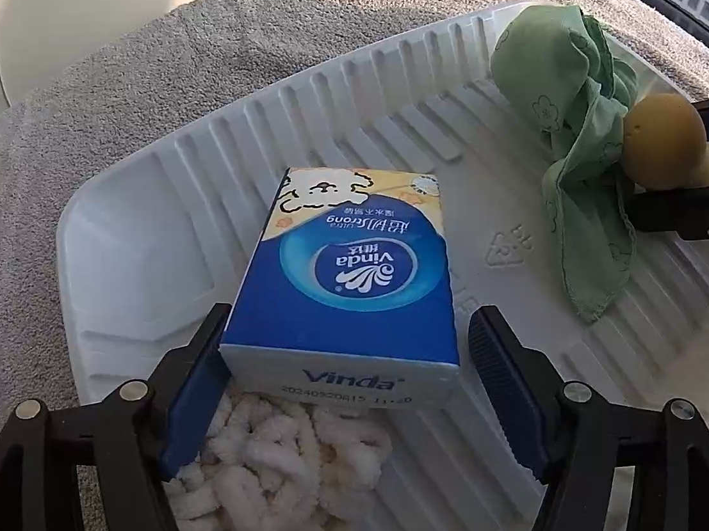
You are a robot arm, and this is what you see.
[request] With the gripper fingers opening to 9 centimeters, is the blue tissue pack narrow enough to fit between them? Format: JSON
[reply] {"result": true}
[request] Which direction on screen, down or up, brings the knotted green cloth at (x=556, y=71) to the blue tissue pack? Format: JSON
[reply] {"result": "down"}
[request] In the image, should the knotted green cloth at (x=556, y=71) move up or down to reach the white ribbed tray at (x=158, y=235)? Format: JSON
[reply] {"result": "down"}
